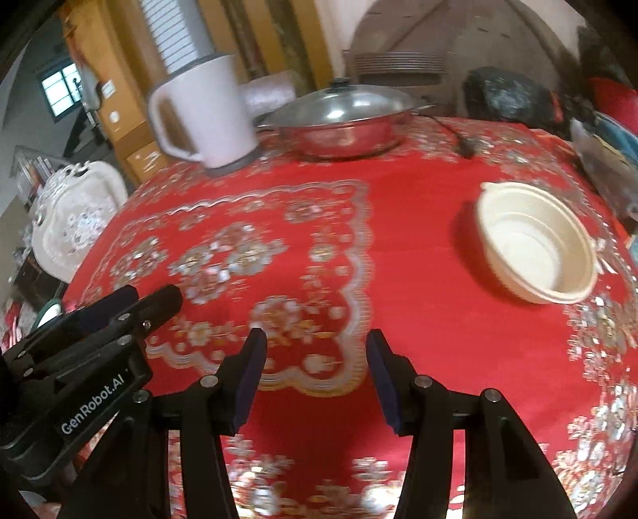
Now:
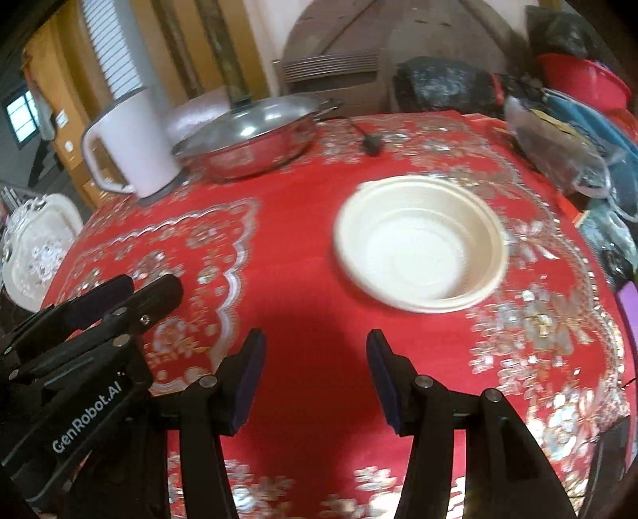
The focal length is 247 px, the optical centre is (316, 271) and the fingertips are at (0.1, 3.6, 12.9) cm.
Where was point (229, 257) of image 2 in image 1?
[345, 236]
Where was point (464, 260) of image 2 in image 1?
[558, 265]
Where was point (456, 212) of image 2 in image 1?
[553, 221]
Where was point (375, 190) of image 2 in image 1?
[496, 192]
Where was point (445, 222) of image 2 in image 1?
[542, 229]
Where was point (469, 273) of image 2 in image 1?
[563, 276]
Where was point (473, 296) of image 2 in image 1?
[579, 293]
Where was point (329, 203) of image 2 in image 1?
[440, 197]
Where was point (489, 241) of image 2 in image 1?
[582, 251]
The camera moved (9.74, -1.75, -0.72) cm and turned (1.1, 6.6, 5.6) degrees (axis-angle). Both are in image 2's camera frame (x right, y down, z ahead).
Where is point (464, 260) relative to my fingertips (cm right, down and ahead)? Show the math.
Same point in image 1: (558, 265)
Lens distortion: too large to triangulate
Estimated depth ≈ 20.5 cm
Right of the camera ≈ 14.1 cm
Down from the camera ≈ -1.0 cm
From the fingertips = (right, down, depth) − fingertips = (14.1, -1.0, 20.5) − (0.1, 3.6, 12.9) = (14.0, -4.6, 7.6) cm
Between the fingers? no
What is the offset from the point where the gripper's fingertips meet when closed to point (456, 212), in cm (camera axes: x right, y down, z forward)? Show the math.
Same point in image 1: (553, 221)
Lens distortion: too large to triangulate
Estimated depth ≈ 20.7 cm
Right of the camera ≈ 13.7 cm
Down from the camera ≈ -5.8 cm
From the fingertips = (right, down, depth) − fingertips = (13.7, -5.8, 20.7) − (0.1, 3.6, 12.9) = (13.6, -9.4, 7.8) cm
Between the fingers? no
